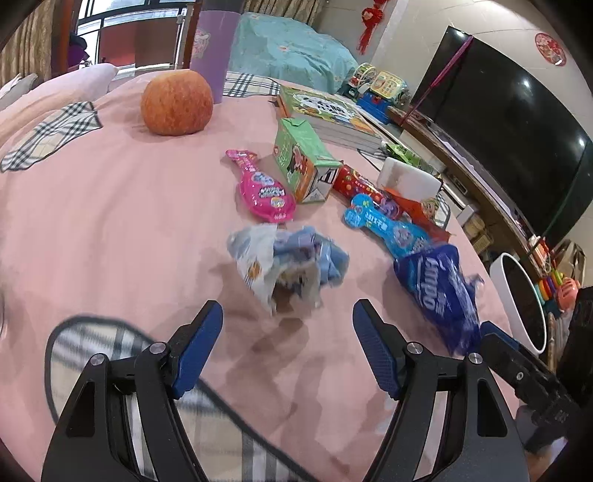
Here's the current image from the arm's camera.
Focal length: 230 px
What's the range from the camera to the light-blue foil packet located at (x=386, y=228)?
20.4 cm or so.
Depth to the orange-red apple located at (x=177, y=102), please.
About 19.8 cm from the camera.
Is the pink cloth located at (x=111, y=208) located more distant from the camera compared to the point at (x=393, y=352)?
yes
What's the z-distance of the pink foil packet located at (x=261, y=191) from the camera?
Around 18.4 cm.
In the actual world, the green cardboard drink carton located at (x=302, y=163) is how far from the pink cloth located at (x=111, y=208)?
I get 16.8 cm.
